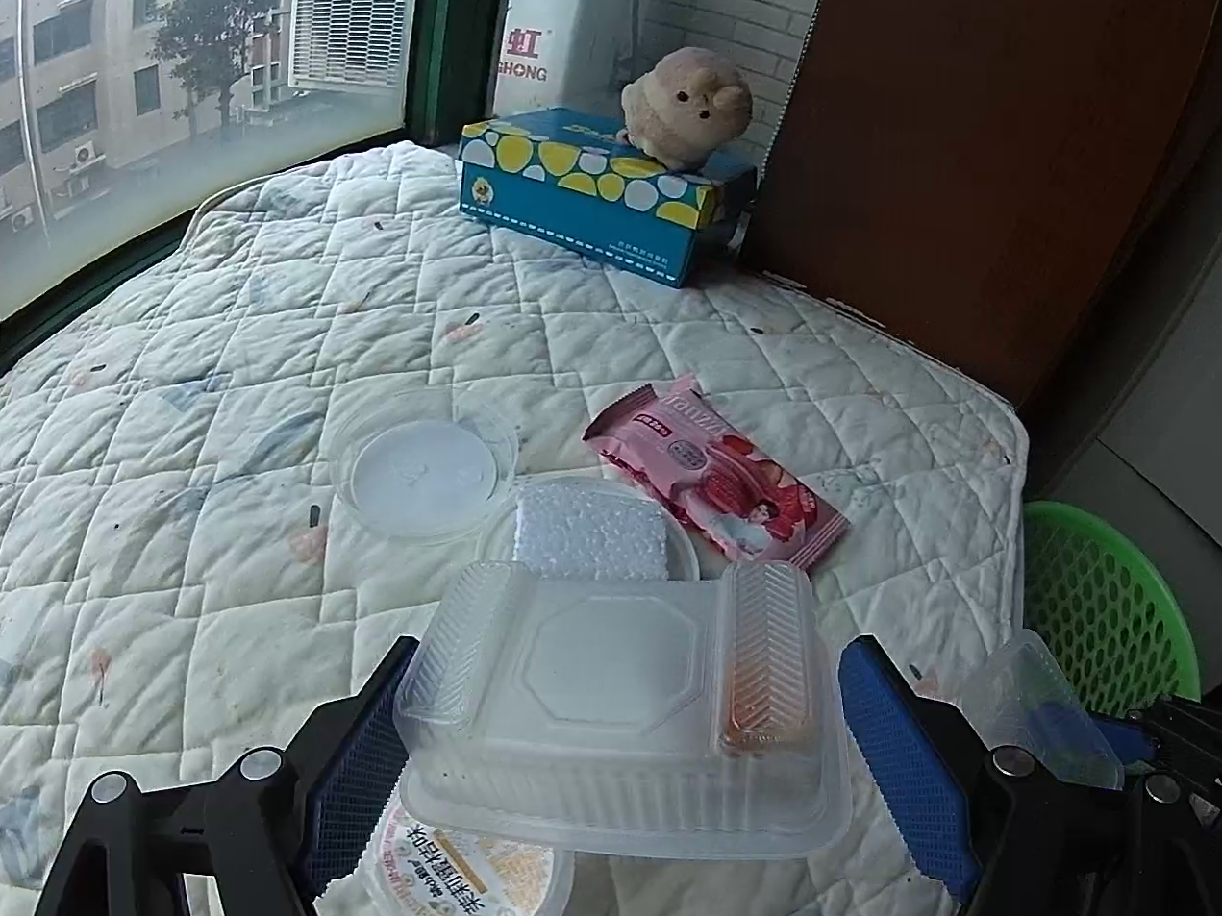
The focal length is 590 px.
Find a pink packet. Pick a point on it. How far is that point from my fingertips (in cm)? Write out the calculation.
Where the fingertips would meet: pixel (630, 641), depth: about 13.1 cm
Pink packet: pixel (700, 468), depth: about 28.8 cm
Ahead = object depth - fingertip depth = 28.8 - 13.1 = 15.7 cm
Right of the fingertips: about 3.4 cm
Down from the fingertips: about -4.4 cm
Distance = sqrt(ahead^2 + right^2 + down^2) = sqrt(15.7^2 + 3.4^2 + (-4.4)^2) = 16.7 cm
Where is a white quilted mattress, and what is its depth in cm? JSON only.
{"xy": [139, 472], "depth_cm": 24.6}
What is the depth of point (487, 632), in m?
0.112
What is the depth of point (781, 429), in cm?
35.6
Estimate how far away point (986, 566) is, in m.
0.313
